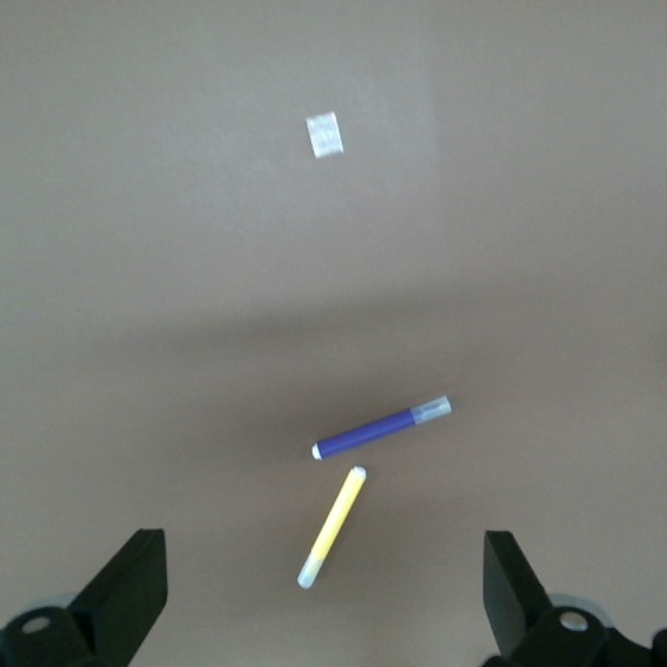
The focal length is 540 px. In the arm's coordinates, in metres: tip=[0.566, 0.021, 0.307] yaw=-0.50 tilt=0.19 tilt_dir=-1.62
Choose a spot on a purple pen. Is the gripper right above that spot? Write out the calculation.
Purple pen: at (437, 409)
Spot straight below the gripper: (317, 319)
Error right in the picture ≈ 0.106 m
Error up in the picture ≈ -0.087 m
Picture right, in the arm's axes = (cos(yaw), sin(yaw)) = (cos(-0.50), sin(-0.50)) = (0.878, -0.479)
Picture up, in the arm's axes = (-sin(yaw), cos(yaw)) = (0.479, 0.878)
Move = error right × picture right + error up × picture up = 0.106 × (0.878, -0.479) + (-0.087) × (0.479, 0.878) = (0.051, -0.127) m
Goal = tip + move = (0.566, 0.021) + (0.051, -0.127) = (0.617, -0.106) m
Distance to move = √(0.051² + (-0.127)²) = 0.137 m
Lined up (within 0.02 m)? 0.137 ≥ 0.02, so no
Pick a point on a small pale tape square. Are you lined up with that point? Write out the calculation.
Small pale tape square: at (323, 128)
Spot straight below the gripper: (317, 319)
Error right in the picture ≈ 0.009 m
Error up in the picture ≈ 0.158 m
Picture right, in the arm's axes = (cos(yaw), sin(yaw)) = (cos(-0.50), sin(-0.50)) = (0.878, -0.479)
Picture up, in the arm's axes = (-sin(yaw), cos(yaw)) = (0.479, 0.878)
Move = error right × picture right + error up × picture up = 0.009 × (0.878, -0.479) + 0.158 × (0.479, 0.878) = (0.084, 0.134) m
Goal = tip + move = (0.566, 0.021) + (0.084, 0.134) = (0.650, 0.155) m
Distance to move = √(0.084² + 0.134²) = 0.158 m
Lined up (within 0.02 m)? 0.158 ≥ 0.02, so no
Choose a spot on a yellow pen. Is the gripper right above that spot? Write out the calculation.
Yellow pen: at (357, 475)
Spot straight below the gripper: (317, 319)
Error right in the picture ≈ 0.030 m
Error up in the picture ≈ -0.145 m
Picture right, in the arm's axes = (cos(yaw), sin(yaw)) = (cos(-0.50), sin(-0.50)) = (0.878, -0.479)
Picture up, in the arm's axes = (-sin(yaw), cos(yaw)) = (0.479, 0.878)
Move = error right × picture right + error up × picture up = 0.030 × (0.878, -0.479) + (-0.145) × (0.479, 0.878) = (-0.043, -0.142) m
Goal = tip + move = (0.566, 0.021) + (-0.043, -0.142) = (0.523, -0.121) m
Distance to move = √((-0.043)² + (-0.142)²) = 0.148 m
Lined up (within 0.02 m)? 0.148 ≥ 0.02, so no
